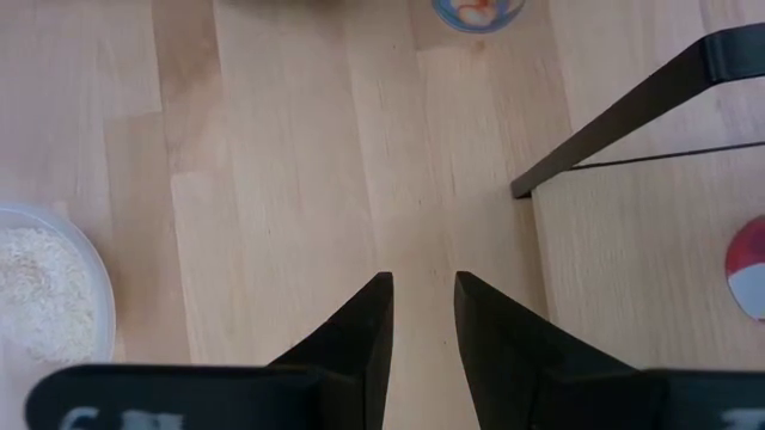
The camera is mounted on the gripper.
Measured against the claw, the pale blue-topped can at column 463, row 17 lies right.
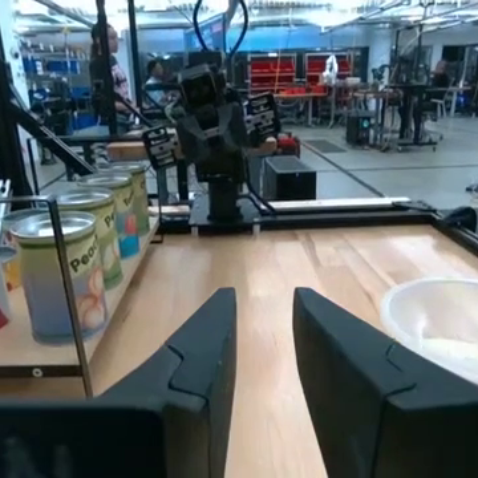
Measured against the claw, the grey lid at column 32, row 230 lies left.
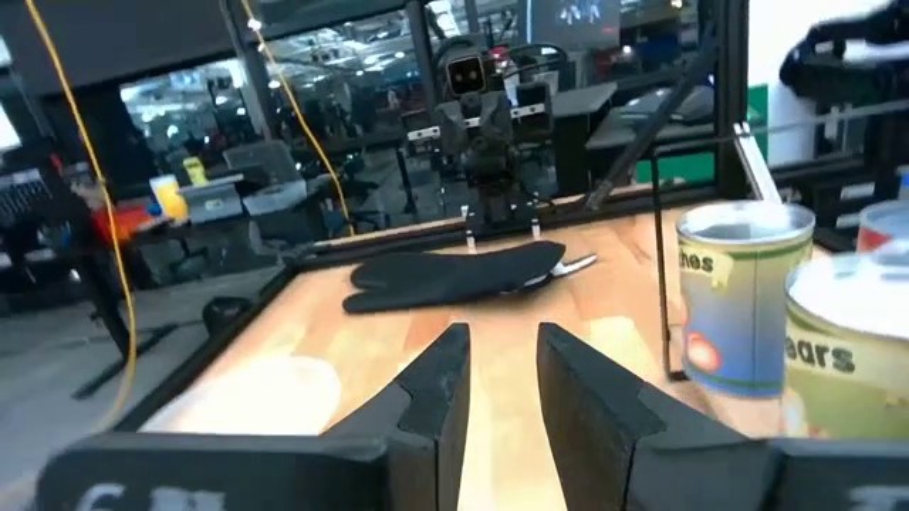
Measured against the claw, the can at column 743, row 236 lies right.
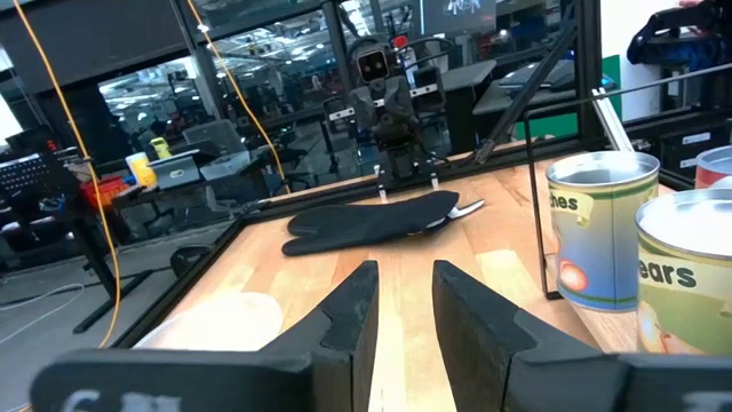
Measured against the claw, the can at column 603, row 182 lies right.
